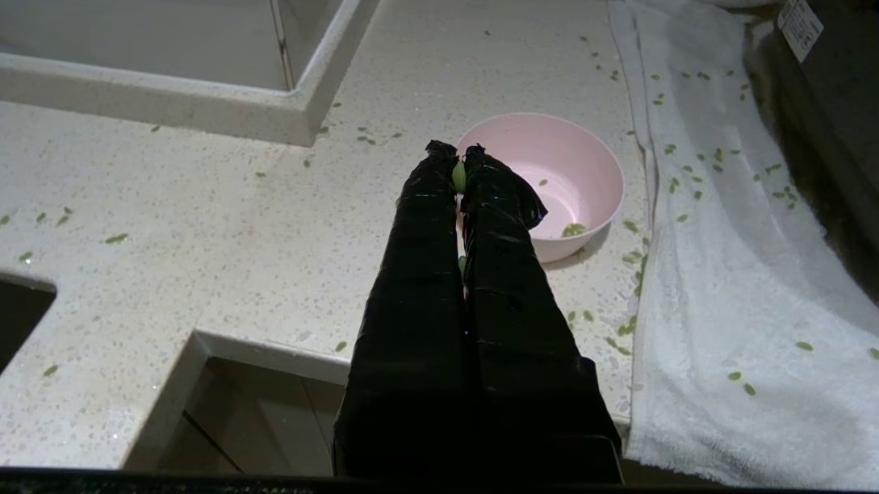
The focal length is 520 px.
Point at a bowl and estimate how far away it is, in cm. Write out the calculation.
Location: (572, 163)
Endpoints: (506, 114), (596, 234)
Apparent span = √((596 - 506)² + (234 - 114)²) = 150 px
Real span ≈ 11.4 cm
Depth = focal length · real span / apparent span = 520 · 11.4 / 150 = 39.5 cm
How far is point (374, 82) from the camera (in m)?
0.508
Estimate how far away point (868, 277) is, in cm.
35.9
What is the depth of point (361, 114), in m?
0.476
